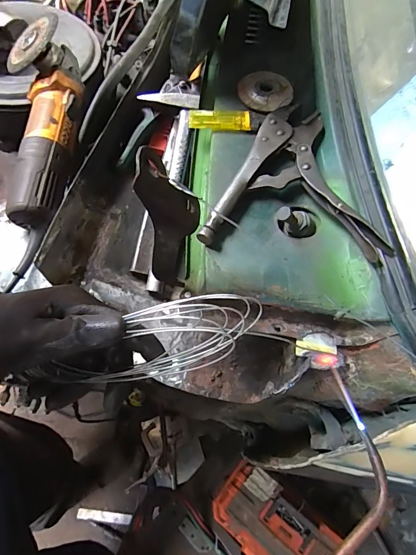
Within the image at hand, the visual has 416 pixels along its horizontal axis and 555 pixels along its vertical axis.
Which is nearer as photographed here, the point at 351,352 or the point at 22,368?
the point at 22,368

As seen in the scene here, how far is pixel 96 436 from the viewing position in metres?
1.226

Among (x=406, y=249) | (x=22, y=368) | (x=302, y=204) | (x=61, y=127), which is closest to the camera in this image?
(x=22, y=368)

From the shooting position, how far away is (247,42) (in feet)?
1.593

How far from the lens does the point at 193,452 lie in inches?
47.90

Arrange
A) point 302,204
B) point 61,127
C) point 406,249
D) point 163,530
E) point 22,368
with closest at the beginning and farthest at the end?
point 22,368 → point 406,249 → point 302,204 → point 61,127 → point 163,530

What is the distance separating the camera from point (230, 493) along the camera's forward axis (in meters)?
1.015

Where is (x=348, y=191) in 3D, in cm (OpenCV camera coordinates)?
(14.5, -8.9, 36.5)

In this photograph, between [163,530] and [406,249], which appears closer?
[406,249]

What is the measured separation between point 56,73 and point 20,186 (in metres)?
0.166

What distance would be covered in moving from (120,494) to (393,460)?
1.100 m

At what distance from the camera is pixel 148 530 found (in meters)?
1.110

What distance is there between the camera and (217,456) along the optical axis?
1195 millimetres

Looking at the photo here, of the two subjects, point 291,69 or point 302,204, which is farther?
point 291,69

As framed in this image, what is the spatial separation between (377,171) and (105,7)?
2.575ft

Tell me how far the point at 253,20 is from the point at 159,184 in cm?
39.4

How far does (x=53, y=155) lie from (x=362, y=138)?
35.4 cm

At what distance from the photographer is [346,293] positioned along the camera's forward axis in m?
0.333

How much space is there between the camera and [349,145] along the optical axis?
0.376 metres

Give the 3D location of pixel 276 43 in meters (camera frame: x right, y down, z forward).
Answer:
(0.091, -0.310, 0.469)

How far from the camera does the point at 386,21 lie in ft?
1.373

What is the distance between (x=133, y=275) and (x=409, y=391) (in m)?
0.329

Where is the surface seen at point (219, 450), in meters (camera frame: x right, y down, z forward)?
(0.039, 0.595, 1.201)
